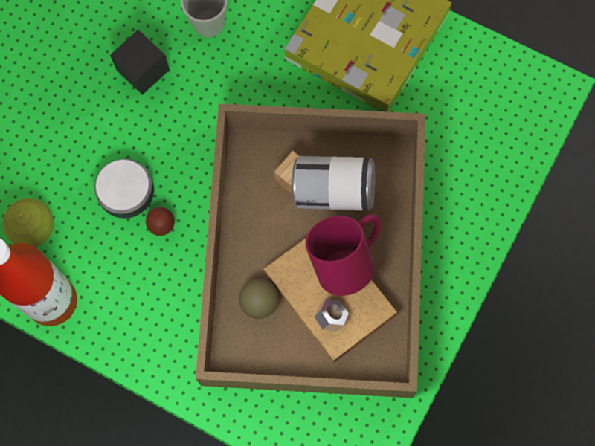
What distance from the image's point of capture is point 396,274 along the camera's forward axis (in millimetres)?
1643

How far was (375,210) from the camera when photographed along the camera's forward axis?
167.0 cm

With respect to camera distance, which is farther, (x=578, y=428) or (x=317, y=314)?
(x=578, y=428)

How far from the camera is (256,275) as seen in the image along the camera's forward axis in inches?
64.85

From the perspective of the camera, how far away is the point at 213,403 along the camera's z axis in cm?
160.2

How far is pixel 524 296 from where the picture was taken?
89.33 inches

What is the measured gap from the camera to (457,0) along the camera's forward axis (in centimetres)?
244.7

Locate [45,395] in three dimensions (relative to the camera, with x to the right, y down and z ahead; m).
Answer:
(-0.496, 0.341, 2.235)

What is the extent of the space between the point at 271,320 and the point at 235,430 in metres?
0.164

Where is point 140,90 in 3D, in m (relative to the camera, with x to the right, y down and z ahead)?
(-0.238, -0.201, 1.712)

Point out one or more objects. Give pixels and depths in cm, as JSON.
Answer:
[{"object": "ball", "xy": [160, 221], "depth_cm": 163.2}, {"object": "can", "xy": [333, 183], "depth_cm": 156.0}]

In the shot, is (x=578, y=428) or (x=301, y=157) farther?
(x=578, y=428)

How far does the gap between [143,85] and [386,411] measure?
60.3 centimetres

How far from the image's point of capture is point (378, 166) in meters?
1.688

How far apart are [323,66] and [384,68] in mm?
91

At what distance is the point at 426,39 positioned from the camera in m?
1.702

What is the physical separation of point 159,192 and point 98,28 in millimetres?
286

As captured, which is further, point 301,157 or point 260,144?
point 260,144
